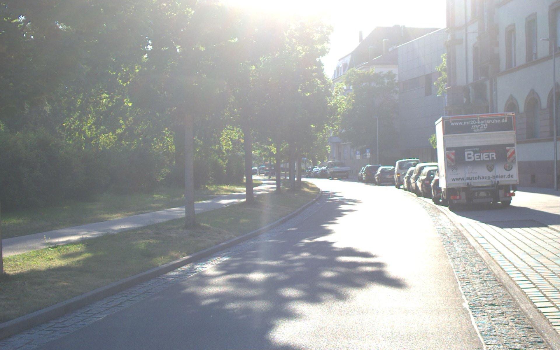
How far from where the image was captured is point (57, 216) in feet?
89.7

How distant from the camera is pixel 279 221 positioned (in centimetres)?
2814

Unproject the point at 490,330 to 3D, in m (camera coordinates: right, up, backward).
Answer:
(1.95, -1.46, -9.20)

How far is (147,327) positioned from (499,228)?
15028 mm

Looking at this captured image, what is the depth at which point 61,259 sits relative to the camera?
1570 centimetres

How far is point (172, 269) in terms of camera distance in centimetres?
1507

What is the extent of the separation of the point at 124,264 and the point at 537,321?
291 inches

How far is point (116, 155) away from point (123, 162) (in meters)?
1.87

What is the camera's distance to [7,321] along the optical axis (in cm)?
976

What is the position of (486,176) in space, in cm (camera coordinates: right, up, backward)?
(668, -16, -3203)

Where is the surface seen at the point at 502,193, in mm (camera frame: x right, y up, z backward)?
(7444, -729, -33174)

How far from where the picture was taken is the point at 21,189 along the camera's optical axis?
90.3ft

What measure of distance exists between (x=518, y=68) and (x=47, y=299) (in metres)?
49.6

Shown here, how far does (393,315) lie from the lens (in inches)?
398

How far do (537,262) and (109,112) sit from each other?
4861 centimetres

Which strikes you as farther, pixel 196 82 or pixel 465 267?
pixel 196 82

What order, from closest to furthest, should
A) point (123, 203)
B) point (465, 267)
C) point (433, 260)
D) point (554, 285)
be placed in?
1. point (554, 285)
2. point (465, 267)
3. point (433, 260)
4. point (123, 203)

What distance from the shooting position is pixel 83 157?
32.0 m

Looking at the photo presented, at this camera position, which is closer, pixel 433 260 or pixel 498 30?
pixel 433 260

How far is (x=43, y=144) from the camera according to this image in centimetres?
3116

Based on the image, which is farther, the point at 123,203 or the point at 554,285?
the point at 123,203

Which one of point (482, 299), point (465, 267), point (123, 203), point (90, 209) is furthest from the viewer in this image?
point (123, 203)

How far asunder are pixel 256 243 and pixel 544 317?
39.5 ft
